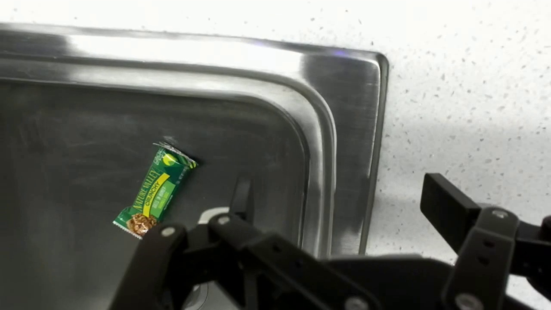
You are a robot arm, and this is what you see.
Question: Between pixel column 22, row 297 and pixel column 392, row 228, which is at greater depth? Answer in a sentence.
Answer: Of the two, pixel column 22, row 297 and pixel column 392, row 228, the farther is pixel column 22, row 297.

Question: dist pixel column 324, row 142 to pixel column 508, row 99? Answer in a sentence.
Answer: From pixel column 324, row 142 to pixel column 508, row 99 it is 12.4cm.

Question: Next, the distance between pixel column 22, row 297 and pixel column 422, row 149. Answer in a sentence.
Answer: Pixel column 422, row 149 lies at a distance from pixel column 22, row 297 of about 52.0cm.

